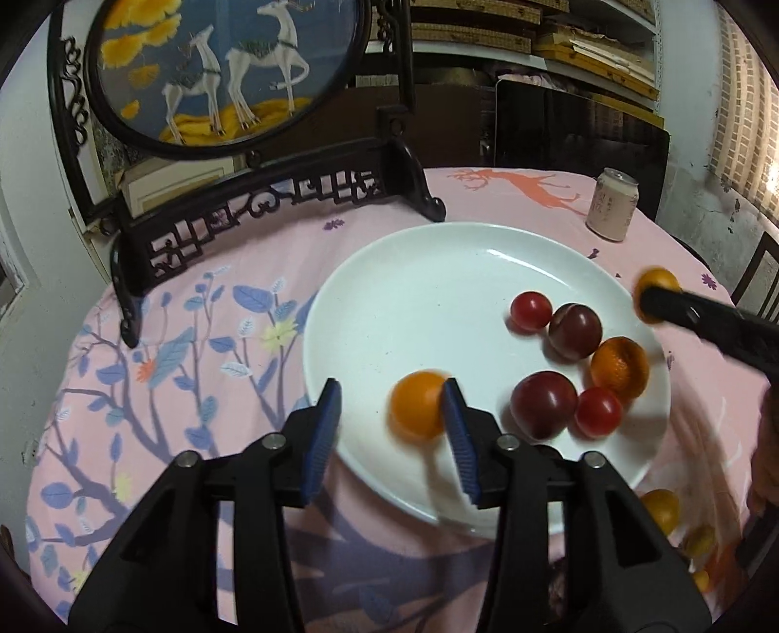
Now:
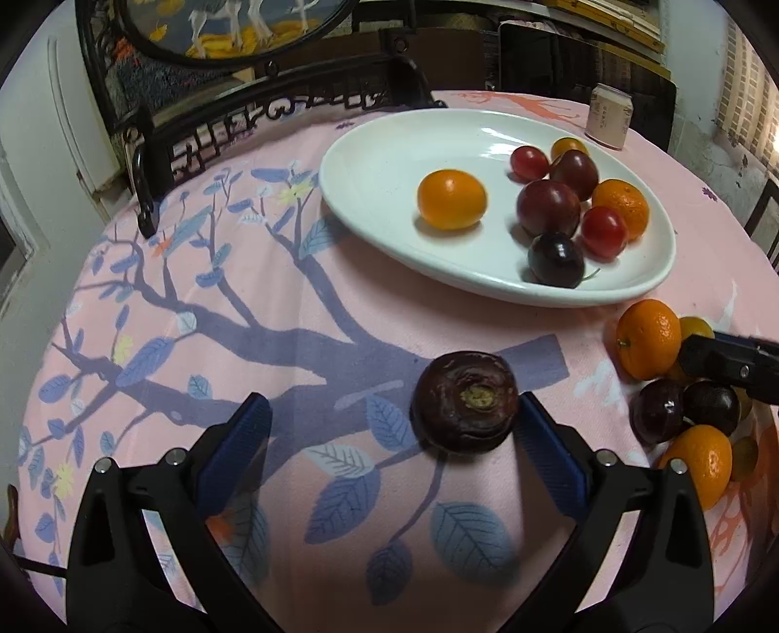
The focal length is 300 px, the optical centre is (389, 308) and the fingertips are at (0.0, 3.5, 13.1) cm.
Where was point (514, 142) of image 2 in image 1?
[518, 264]
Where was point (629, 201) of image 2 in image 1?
[630, 369]
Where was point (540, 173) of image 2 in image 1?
[541, 324]
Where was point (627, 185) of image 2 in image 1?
[628, 345]
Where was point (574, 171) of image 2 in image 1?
[577, 332]
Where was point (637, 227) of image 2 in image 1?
[633, 392]
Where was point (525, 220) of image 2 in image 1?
[518, 419]
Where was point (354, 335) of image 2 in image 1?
[344, 532]
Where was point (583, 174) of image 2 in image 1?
[585, 334]
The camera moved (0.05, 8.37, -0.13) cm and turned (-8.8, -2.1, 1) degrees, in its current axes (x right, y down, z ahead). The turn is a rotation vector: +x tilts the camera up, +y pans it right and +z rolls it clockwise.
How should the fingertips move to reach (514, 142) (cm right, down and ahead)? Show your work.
Same point in image 1: (518, 264)
Lens distortion: too large to triangulate
Estimated depth ~ 24.7 cm
Right of the camera ~ 12.6 cm
Down from the camera ~ -16.6 cm
Offset = (right, down, depth) - fingertips = (12.6, -16.6, 24.7) - (0.0, 3.5, 13.1) = (12.6, -20.1, 11.6) cm
Between the fingers? no
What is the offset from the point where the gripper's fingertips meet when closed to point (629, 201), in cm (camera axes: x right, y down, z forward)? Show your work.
Same point in image 1: (630, 369)
Lens distortion: too large to triangulate
Estimated depth ~ 13.8 cm
Right of the camera ~ 15.6 cm
Down from the camera ~ -7.0 cm
Offset = (right, down, depth) - fingertips = (15.6, -7.0, 13.8) - (0.0, 3.5, 13.1) = (15.6, -10.5, 0.7) cm
Between the fingers? no
